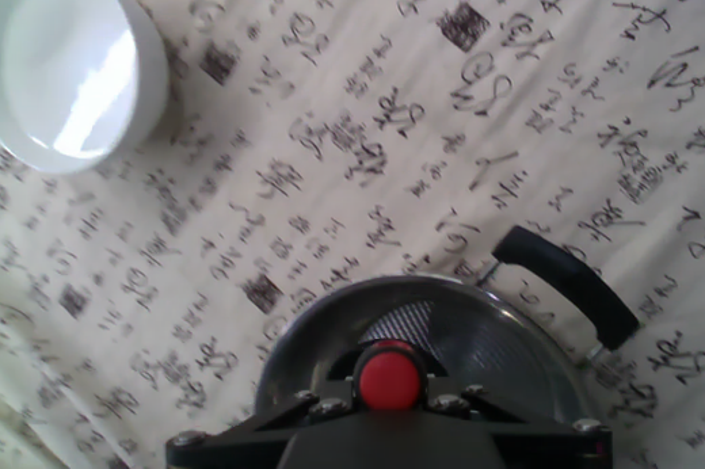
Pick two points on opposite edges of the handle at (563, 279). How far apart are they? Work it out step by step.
Actual size ≈ 10.2 cm
Edge pixels: (507, 234), (631, 334)
Size in the image = √((631 − 507)² + (334 − 234)²) = 159 px
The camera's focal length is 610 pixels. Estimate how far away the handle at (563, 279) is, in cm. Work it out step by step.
Depth = focal length × actual size / size in the image = 610 × 10.2 / 159 = 39.1 cm
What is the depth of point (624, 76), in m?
0.479
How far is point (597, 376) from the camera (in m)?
0.515
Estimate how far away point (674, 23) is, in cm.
46.4
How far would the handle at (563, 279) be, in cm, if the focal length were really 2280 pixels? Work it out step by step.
Depth = focal length × actual size / size in the image = 2280 × 10.2 / 159 = 146.3 cm
